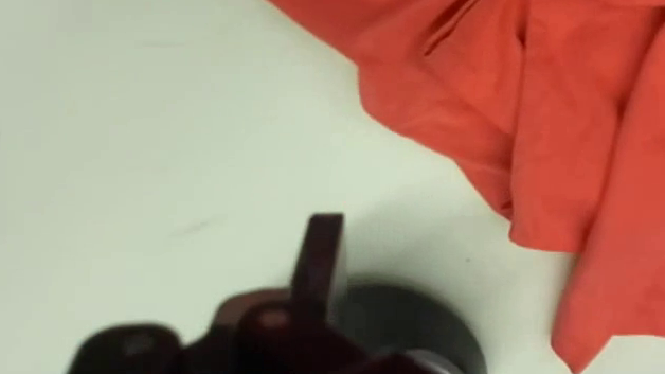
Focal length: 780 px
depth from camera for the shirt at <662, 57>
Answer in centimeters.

31.9 cm

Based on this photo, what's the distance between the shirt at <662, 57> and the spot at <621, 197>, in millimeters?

66 mm

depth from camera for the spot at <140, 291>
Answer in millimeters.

480 mm

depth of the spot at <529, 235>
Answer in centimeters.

37.0 cm

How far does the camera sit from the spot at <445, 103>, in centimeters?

36.0 cm

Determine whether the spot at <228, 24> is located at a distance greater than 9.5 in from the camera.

Yes

